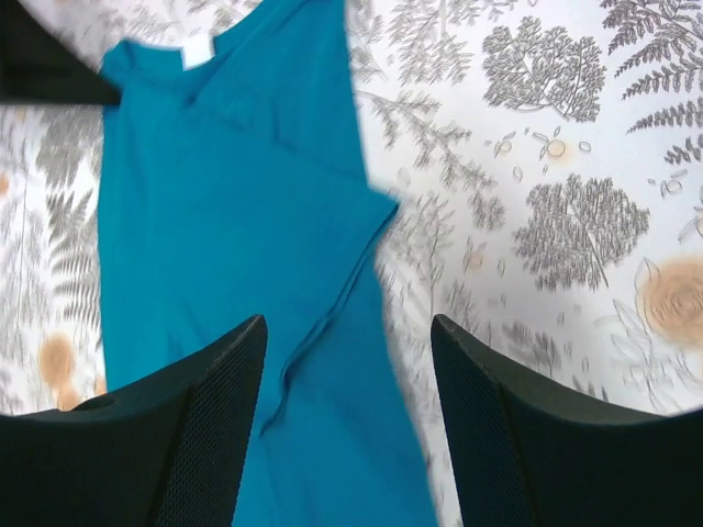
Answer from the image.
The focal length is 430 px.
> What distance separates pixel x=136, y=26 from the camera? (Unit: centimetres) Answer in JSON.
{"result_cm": 34.1}
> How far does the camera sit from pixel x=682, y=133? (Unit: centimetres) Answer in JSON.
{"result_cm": 20.8}
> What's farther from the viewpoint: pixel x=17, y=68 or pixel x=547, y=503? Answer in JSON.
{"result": "pixel x=17, y=68"}
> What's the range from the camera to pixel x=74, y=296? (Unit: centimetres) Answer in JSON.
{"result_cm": 34.3}
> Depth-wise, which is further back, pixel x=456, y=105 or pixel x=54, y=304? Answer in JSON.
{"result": "pixel x=54, y=304"}
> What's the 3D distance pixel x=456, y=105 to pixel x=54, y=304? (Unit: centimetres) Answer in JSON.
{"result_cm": 34.4}
